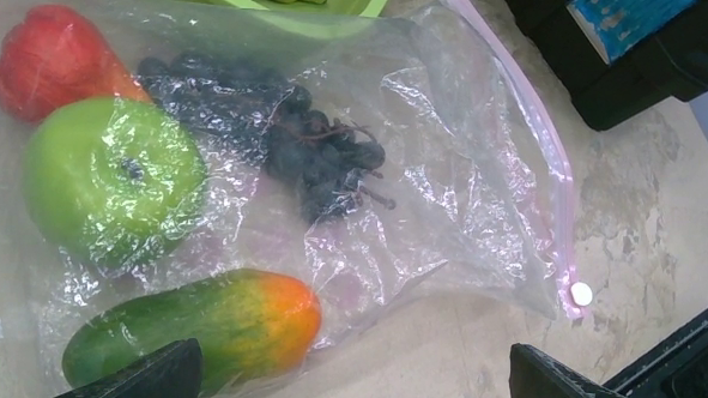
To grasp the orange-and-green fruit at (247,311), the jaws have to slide left.
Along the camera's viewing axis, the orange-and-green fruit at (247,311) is 0.233 m out.
